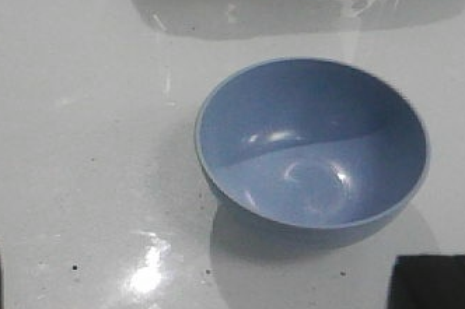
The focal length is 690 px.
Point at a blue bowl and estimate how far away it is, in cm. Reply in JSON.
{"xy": [313, 151], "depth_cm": 45.2}
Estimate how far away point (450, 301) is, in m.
0.095
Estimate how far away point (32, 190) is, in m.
0.444
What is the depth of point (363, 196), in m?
0.422
